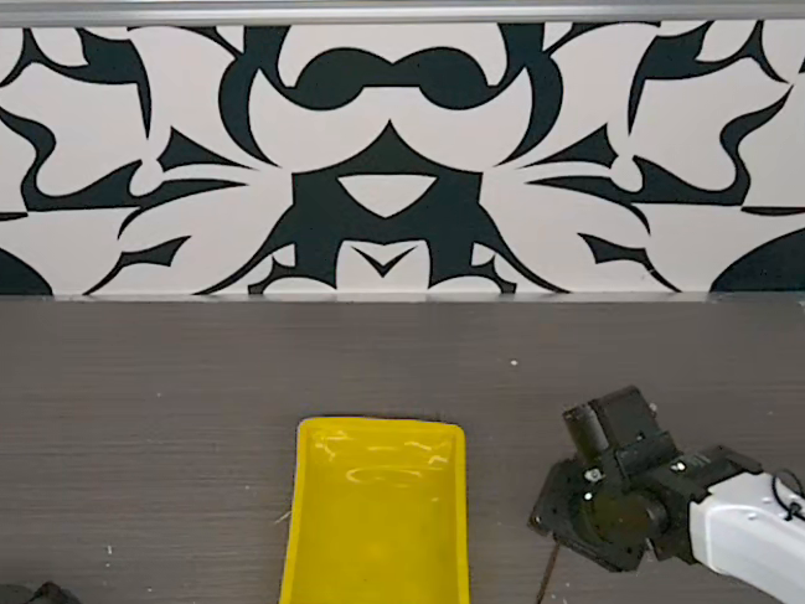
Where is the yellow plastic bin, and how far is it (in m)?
(373, 559), 0.992 m
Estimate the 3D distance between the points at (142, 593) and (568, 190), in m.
0.70
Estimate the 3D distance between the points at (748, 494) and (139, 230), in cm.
82.3
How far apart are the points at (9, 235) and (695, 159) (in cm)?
85.6
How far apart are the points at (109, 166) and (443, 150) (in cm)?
40.0
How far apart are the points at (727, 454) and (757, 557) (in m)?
0.10
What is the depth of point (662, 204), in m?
1.19
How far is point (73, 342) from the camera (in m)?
1.26
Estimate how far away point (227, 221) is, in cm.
118.9
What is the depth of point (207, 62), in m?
1.03
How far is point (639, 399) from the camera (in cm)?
73.0
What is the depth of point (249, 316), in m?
1.26
